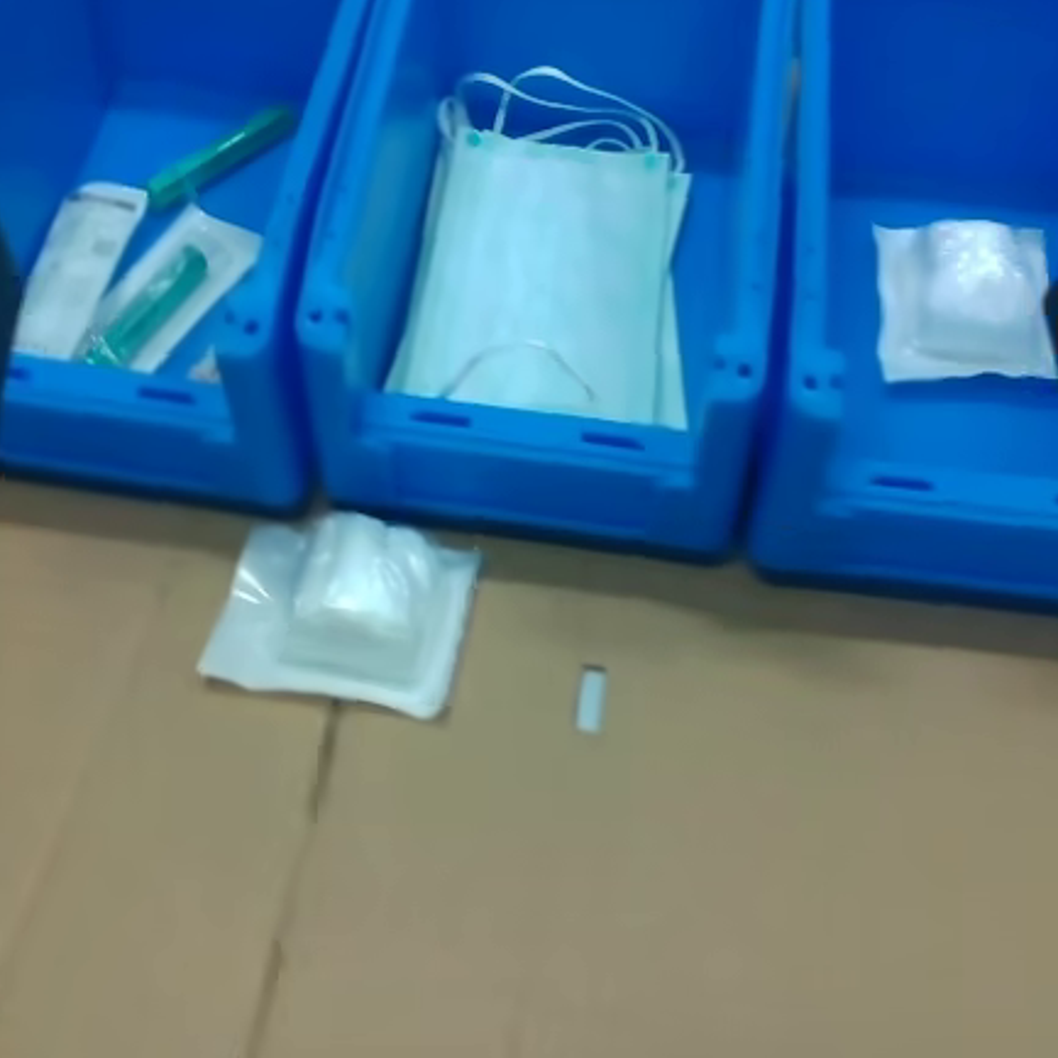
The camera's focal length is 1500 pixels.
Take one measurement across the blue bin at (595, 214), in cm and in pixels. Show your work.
True span ≈ 14.8 cm
Opposite edges: (326, 191), (774, 230)
Apparent span = √((774 - 326)² + (230 - 191)²) = 450 px
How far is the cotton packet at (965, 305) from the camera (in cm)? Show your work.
True span ≈ 6.2 cm
Opposite edges: (963, 220), (967, 374)
Apparent span = √((967 - 963)² + (374 - 220)²) = 154 px
Distance from the camera = focal length · true span / apparent span = 1500 · 6.2 / 154 = 60.4 cm
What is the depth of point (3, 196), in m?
0.593
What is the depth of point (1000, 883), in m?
0.468
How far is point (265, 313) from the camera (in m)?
0.481
